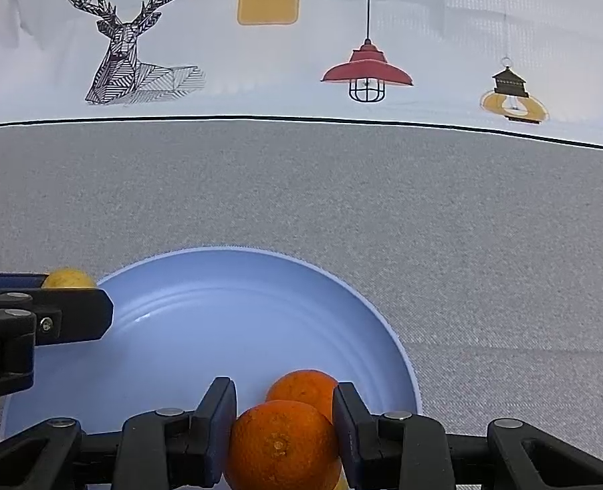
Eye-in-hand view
Between the orange at 283,459 and point 480,35, the lens is nearest to the orange at 283,459.
Relative to the camera, point 425,220 sits at a depth of 324 mm.
From where the picture was taken, point 571,111 is about 414 mm away.
